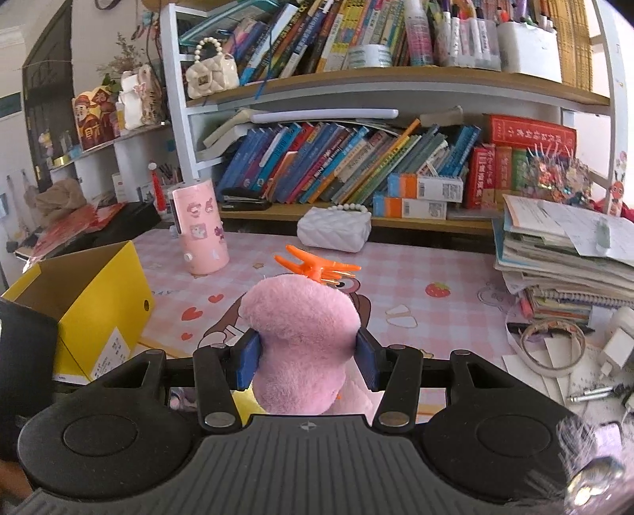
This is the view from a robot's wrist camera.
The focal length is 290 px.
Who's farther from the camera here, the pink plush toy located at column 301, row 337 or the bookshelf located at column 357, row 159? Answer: bookshelf
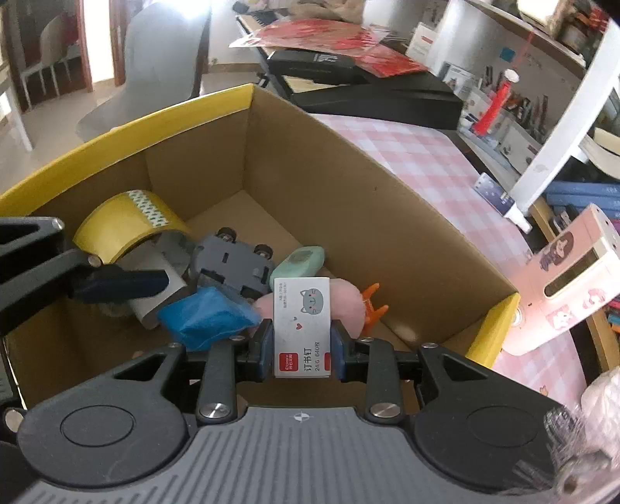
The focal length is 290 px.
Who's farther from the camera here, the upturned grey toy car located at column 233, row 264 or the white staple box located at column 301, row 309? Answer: upturned grey toy car
